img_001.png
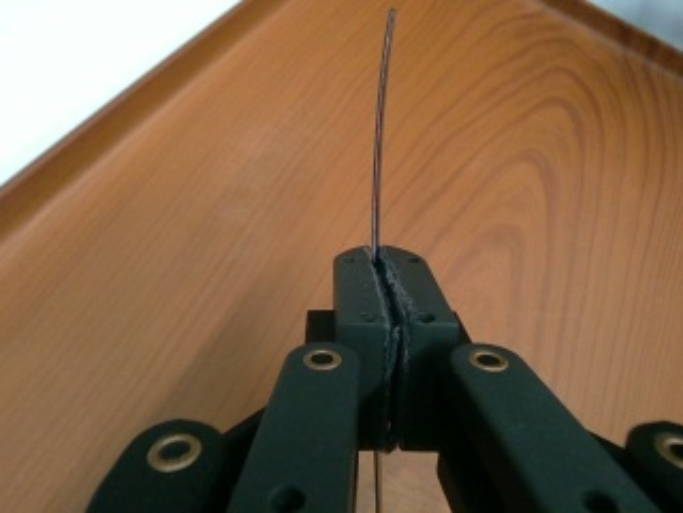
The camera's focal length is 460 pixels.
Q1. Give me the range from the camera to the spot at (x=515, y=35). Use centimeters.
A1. The estimated depth of the spot at (x=515, y=35) from the camera is 24.6 centimeters.

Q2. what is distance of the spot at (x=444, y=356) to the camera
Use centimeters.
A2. The depth of the spot at (x=444, y=356) is 7.6 centimeters.

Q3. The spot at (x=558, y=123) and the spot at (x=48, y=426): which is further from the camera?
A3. Of the two, the spot at (x=558, y=123) and the spot at (x=48, y=426), the farther is the spot at (x=558, y=123).

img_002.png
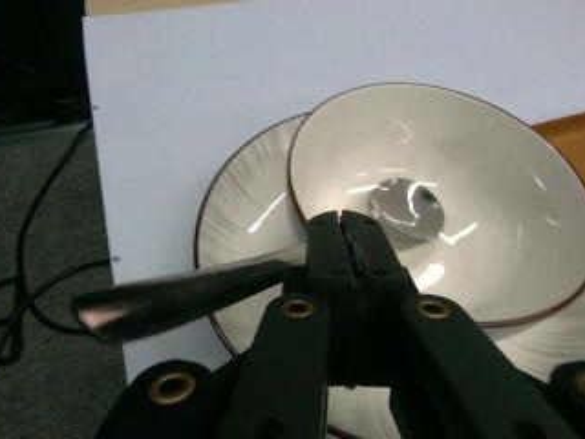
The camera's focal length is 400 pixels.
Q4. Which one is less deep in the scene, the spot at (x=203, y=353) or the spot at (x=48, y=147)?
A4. Of the spot at (x=48, y=147) and the spot at (x=203, y=353), the one nearer the lens is the spot at (x=203, y=353).

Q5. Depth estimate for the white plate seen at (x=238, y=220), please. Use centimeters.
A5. Measured from the camera, the white plate seen at (x=238, y=220) is 18.9 centimeters away.

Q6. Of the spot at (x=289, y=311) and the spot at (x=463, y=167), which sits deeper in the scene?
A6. For the spot at (x=289, y=311) versus the spot at (x=463, y=167), the deeper object is the spot at (x=463, y=167).

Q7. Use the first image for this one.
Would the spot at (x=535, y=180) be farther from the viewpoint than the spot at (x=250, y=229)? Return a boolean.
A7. true

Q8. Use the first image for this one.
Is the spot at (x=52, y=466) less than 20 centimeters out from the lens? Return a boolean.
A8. true

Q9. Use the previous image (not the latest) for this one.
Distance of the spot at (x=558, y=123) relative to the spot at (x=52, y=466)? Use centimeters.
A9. Measured in 3D, the distance from the spot at (x=52, y=466) to the spot at (x=558, y=123) is 23.4 centimeters.

